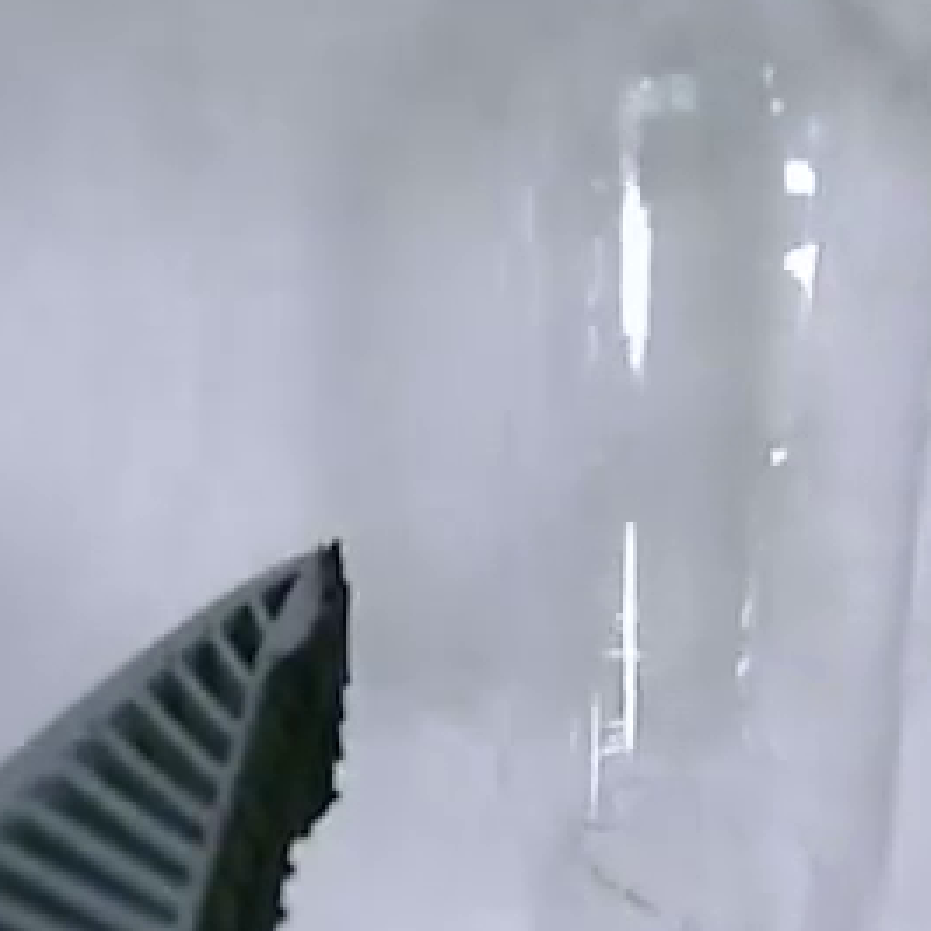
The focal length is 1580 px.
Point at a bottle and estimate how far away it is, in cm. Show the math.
Position in the image: (740, 204)
Edges: (539, 380), (925, 419)
Size in pixels = √((925 - 539)² + (419 - 380)²) = 388 px
Real size ≈ 4.3 cm
Depth = focal length · real size / size in pixels = 1580 · 4.3 / 388 = 17.5 cm
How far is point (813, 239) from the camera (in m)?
0.167
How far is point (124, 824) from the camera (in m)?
0.097
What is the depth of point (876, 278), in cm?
16.9
